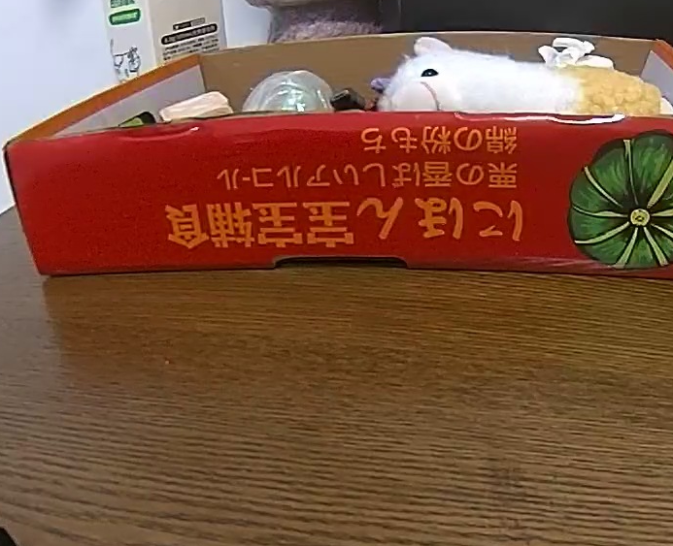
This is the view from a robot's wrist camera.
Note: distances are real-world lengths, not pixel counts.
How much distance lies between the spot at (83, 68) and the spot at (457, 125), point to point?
~0.681 m
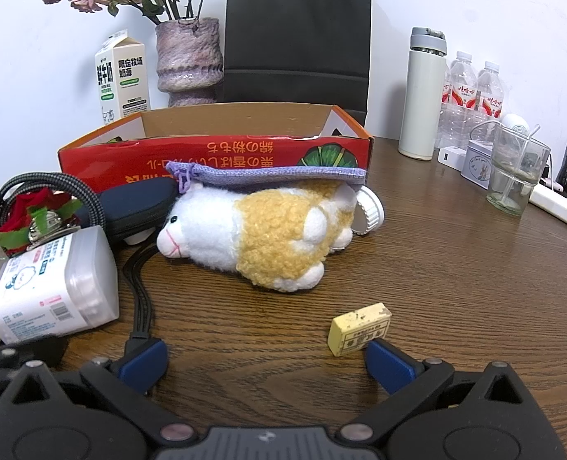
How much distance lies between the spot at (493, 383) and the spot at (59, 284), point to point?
~0.190 m
